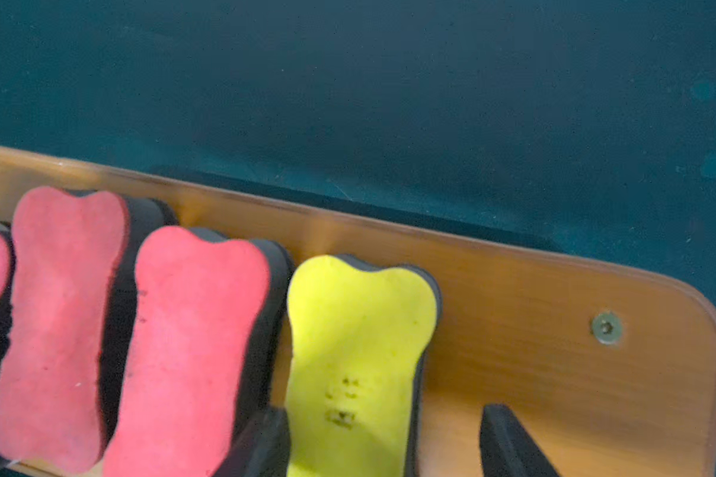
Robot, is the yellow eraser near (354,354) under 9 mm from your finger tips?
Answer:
No
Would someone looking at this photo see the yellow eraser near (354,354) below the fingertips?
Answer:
No
